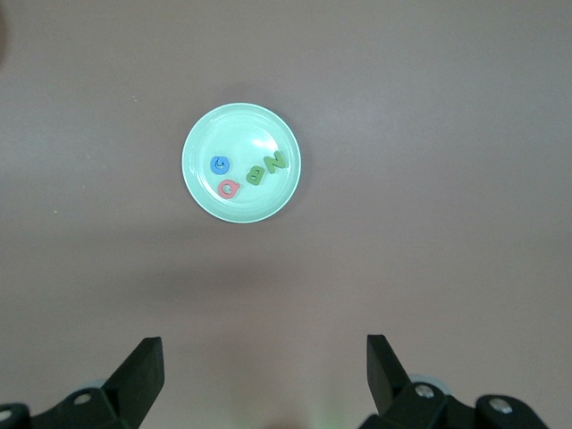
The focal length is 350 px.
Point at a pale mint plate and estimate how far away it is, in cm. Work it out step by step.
Location: (241, 151)
Edges: (241, 103), (241, 222)
Size in pixels = 222 - 103 = 119 px
Physical size ≈ 19.9 cm
Distance = focal length × physical size / size in pixels = 350 × 19.9 / 119 = 58.5 cm
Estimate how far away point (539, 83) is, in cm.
58.2
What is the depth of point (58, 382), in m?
0.659
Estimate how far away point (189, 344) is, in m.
0.648
